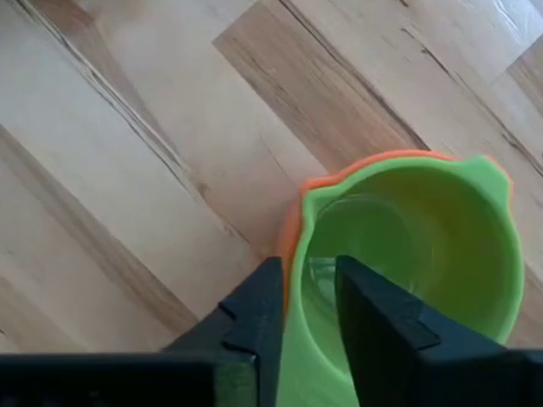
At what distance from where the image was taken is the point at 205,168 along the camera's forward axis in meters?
0.171

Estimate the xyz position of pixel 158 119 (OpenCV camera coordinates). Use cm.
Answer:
(-4.9, -3.6, 16.8)

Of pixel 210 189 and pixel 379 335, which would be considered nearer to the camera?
pixel 379 335

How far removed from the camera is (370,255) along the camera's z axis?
6.85 inches

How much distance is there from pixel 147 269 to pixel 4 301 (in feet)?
0.197

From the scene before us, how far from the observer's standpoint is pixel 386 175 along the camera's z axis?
0.133m

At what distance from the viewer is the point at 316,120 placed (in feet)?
0.579

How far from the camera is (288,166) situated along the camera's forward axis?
0.576 feet

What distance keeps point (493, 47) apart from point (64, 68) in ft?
0.648

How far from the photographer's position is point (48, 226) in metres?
0.164

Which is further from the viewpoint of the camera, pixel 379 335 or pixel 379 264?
pixel 379 264

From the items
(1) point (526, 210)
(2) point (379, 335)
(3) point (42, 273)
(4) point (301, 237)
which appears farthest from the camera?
(1) point (526, 210)

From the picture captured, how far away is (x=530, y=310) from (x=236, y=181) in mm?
162

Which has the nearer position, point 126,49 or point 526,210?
point 126,49

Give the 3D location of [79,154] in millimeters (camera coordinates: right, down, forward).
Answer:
(-82, -21, 164)

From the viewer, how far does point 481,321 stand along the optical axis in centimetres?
13.8

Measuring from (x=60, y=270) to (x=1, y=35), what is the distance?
0.100m

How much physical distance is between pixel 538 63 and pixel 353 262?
16.7cm

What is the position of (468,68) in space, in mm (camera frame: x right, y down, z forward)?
(95, -65, 185)

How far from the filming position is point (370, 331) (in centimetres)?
7.7

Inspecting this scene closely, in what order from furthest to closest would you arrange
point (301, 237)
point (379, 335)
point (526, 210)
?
point (526, 210)
point (301, 237)
point (379, 335)

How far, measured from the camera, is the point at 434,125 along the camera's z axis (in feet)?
0.603

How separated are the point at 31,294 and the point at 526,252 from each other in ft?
0.764
